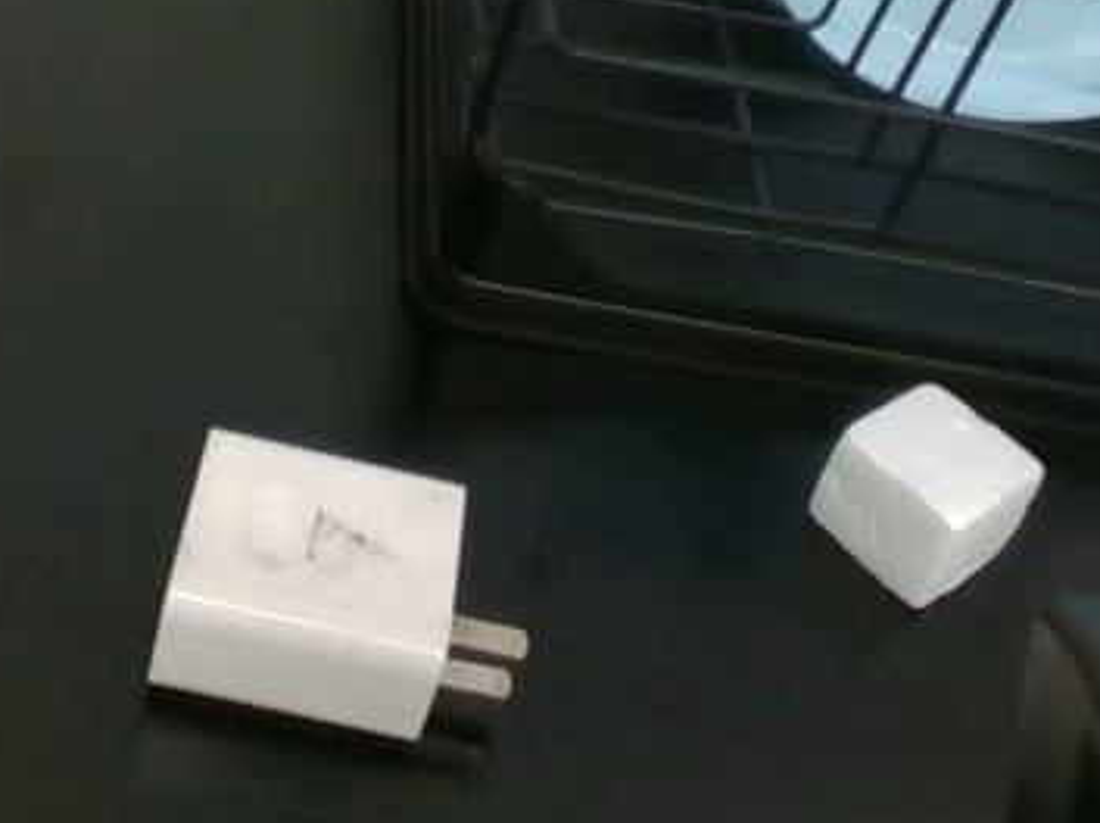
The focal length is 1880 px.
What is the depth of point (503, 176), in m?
0.459
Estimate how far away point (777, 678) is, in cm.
40.4
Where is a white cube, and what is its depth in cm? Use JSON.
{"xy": [927, 487], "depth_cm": 42.3}
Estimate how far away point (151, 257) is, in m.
0.469
